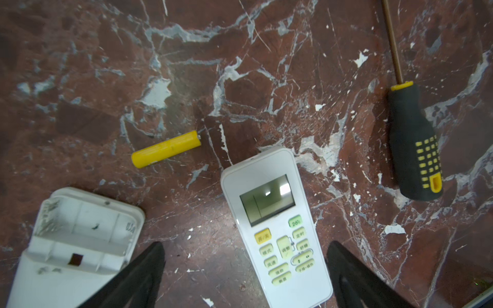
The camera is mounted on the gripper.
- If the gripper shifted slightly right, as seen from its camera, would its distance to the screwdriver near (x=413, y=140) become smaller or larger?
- smaller
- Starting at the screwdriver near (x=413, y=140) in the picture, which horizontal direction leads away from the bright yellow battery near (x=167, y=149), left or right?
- right
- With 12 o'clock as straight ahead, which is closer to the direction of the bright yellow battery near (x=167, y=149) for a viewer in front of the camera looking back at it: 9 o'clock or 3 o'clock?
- 3 o'clock
